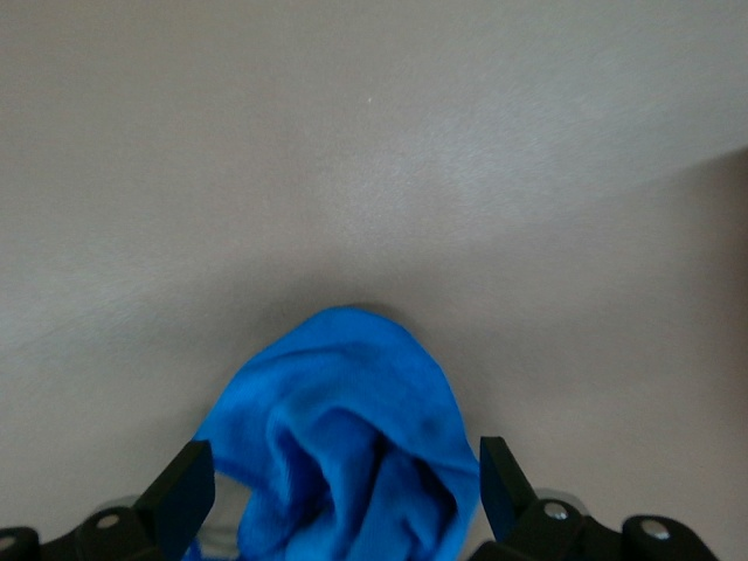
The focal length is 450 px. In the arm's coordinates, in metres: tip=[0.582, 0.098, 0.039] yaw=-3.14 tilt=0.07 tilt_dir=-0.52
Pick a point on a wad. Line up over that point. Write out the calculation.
Wad: pixel (345, 438)
Going straight down, the gripper lands at: (347, 446)
Gap right in the picture ≈ -0.001 m
Gap up in the picture ≈ 0.002 m
Picture right, in the arm's axes = (cos(yaw), sin(yaw)) = (cos(-3.14), sin(-3.14)) = (-1.000, -0.002)
Picture up, in the arm's axes = (-sin(yaw), cos(yaw)) = (0.002, -1.000)
Move = gap right × picture right + gap up × picture up = -0.001 × (-1.000, -0.002) + 0.002 × (0.002, -1.000) = (0.001, -0.002) m
New position = tip + move = (0.582, 0.098) + (0.001, -0.002) = (0.583, 0.096) m
Length of the move = √(0.001² + (-0.002)²) = 0.002 m
Lined up before moving (within 0.02 m)? 0.002 < 0.02, so yes
